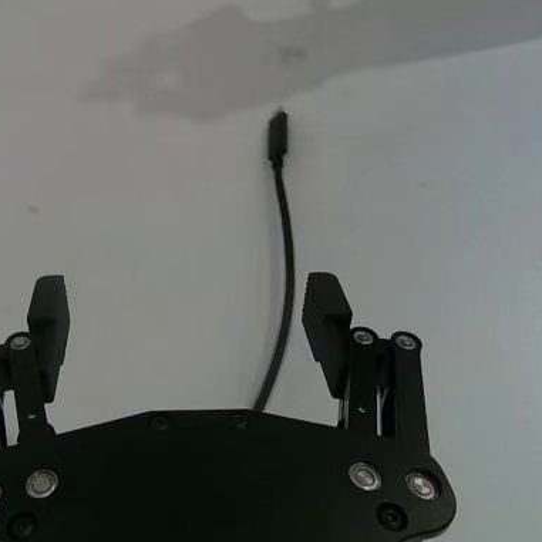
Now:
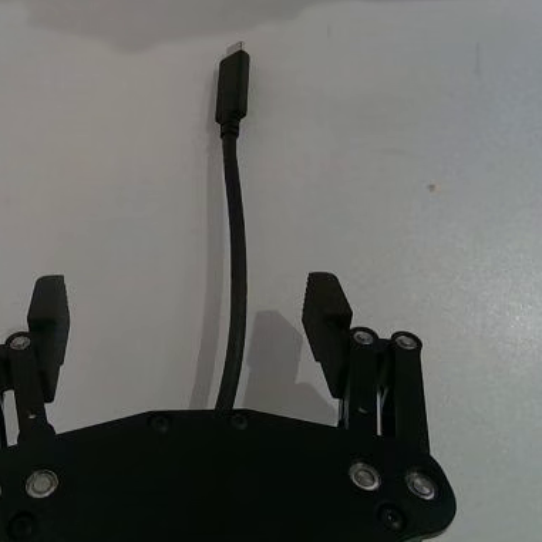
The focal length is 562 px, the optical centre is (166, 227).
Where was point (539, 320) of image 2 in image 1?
[517, 271]
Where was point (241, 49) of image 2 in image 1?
[281, 110]
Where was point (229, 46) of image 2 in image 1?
[273, 110]
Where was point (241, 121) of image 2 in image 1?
[284, 156]
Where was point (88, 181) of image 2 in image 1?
[185, 206]
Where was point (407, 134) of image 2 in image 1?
[409, 155]
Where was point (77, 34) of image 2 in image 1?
[171, 115]
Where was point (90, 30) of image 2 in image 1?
[179, 111]
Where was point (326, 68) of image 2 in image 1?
[347, 117]
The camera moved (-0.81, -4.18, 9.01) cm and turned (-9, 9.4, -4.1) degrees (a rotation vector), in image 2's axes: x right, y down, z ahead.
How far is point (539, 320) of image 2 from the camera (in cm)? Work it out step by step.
In image 1: (517, 271)
Lens distortion: too large to triangulate
Depth by eye ≈ 18.1 cm
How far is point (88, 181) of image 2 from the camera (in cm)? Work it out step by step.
In image 1: (185, 206)
Lens distortion: small
With the camera's turn undone = (185, 206) rotated by (9, -9.4, 4.1) degrees = (96, 114)
Disparity in y = 114 - 181 = -67 px
Pixels from centre = 114 - 227 = -113 px
Depth = (focal length * move down - pixels from centre * move ahead) / disparity = (562 * (-4.18) - (-113) * 9.01) / (-67) = (-2349.16 - (-1018.13)) / (-67) = -1331.03 / (-67) = 19.9 cm
